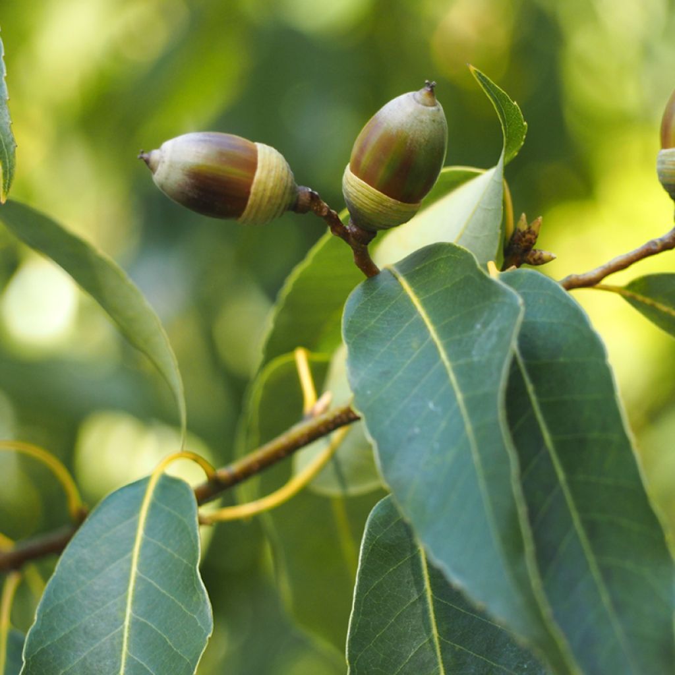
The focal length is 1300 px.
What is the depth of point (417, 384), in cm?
15.3
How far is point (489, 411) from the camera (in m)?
0.144
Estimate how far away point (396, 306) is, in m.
0.163
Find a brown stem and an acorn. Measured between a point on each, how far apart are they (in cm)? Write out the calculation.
Brown stem: pixel (274, 451), depth ≈ 19.7 cm
Acorn: pixel (223, 176), depth ≈ 16.2 cm
Gap in the image plane ≈ 3.8 cm
Depth gap = 19.7 - 16.2 = 3.5 cm
Distance = √(gap in the image plane² + depth gap²) = √(3.8² + 3.5²) = 5.2 cm
